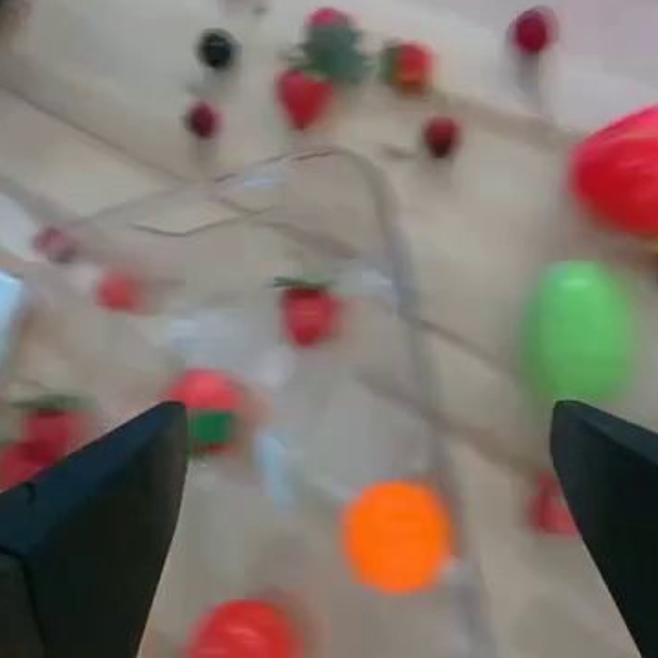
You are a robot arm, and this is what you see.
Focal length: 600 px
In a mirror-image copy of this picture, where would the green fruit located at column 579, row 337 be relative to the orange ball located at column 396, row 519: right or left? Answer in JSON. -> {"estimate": "left"}
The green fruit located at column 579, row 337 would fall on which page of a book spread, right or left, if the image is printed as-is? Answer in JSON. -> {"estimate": "right"}
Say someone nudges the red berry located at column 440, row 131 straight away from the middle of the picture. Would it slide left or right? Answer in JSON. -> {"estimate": "right"}
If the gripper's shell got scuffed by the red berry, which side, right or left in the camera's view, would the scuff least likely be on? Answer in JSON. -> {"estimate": "left"}
